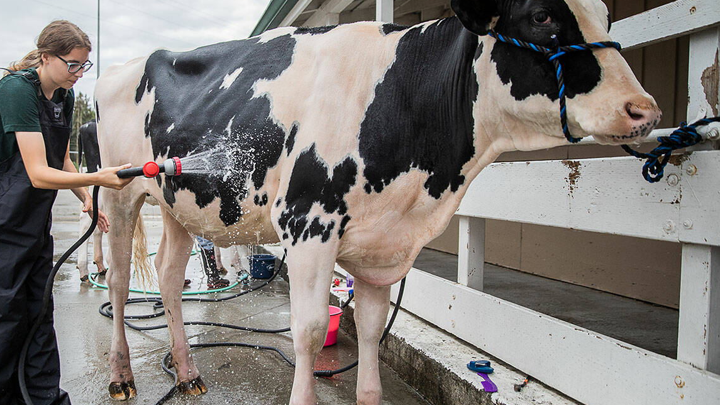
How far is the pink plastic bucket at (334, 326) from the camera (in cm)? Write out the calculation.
Endpoints: (336, 306), (330, 345)
Physical size ≈ 29.3 cm
Size in the image = √((336 - 330)² + (345 - 306)²) = 39 px
Focal length ≈ 530 px
Depth = focal length × physical size / size in the image = 530 × 29.3 / 39 = 398.2 cm
